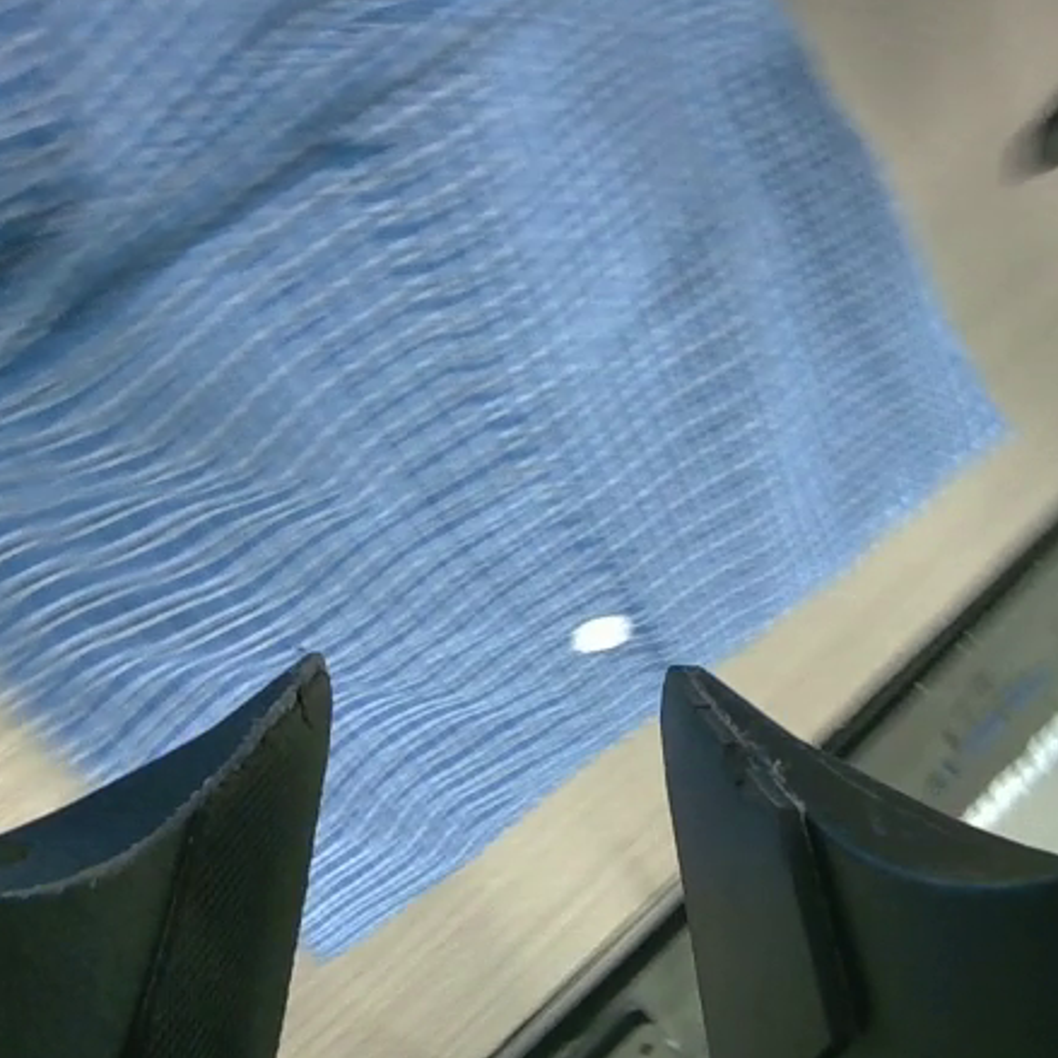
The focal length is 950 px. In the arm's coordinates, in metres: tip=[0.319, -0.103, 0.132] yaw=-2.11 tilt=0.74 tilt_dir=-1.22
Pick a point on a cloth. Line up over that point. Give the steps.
Cloth: at (466, 338)
Where the gripper would land: (304, 524)
Gap right in the image ≈ 0.038 m
Gap up in the image ≈ 0.044 m
Image right, in the arm's axes = (cos(yaw), sin(yaw)) = (cos(-2.11), sin(-2.11)) = (-0.513, -0.858)
Image up, in the arm's axes = (-sin(yaw), cos(yaw)) = (0.858, -0.513)
Move = gap right × image right + gap up × image up = 0.038 × (-0.513, -0.858) + 0.044 × (0.858, -0.513) = (0.018, -0.055) m
Goal = tip + move = (0.319, -0.103) + (0.018, -0.055) = (0.337, -0.158) m
Length of the move = √(0.018² + (-0.055)²) = 0.058 m
Lined up already (within 0.02 m)? 0.058 ≥ 0.02, so no
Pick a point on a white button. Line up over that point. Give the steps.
White button: at (601, 635)
Where the gripper would land: (304, 524)
Gap right in the image ≈ 0.082 m
Gap up in the image ≈ -0.042 m
Image right, in the arm's axes = (cos(yaw), sin(yaw)) = (cos(-2.11), sin(-2.11)) = (-0.513, -0.858)
Image up, in the arm's axes = (-sin(yaw), cos(yaw)) = (0.858, -0.513)
Move = gap right × image right + gap up × image up = 0.082 × (-0.513, -0.858) + (-0.042) × (0.858, -0.513) = (-0.078, -0.049) m
Goal = tip + move = (0.319, -0.103) + (-0.078, -0.049) = (0.241, -0.152) m
Length of the move = √((-0.078)² + (-0.049)²) = 0.092 m
Lined up already (within 0.02 m)? 0.092 ≥ 0.02, so no
